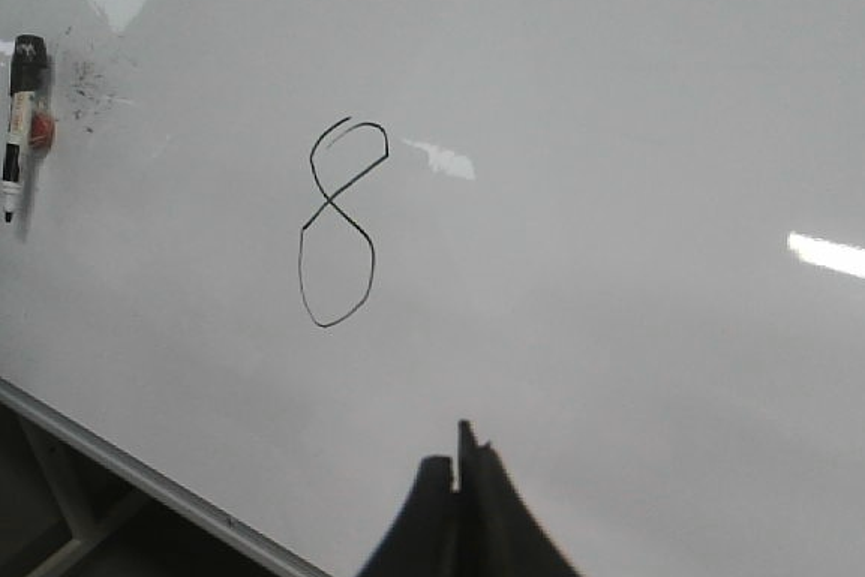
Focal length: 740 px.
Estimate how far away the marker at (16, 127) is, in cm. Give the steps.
True size ≈ 12.4 cm
Opposite edges: (3, 196), (35, 35)
Size in pixels = √((35 - 3)² + (196 - 35)²) = 164 px
Depth = focal length × true size / size in pixels = 740 × 12.4 / 164 = 56.0 cm
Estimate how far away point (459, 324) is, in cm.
42.6
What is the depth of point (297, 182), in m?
0.48
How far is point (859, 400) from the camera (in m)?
0.33
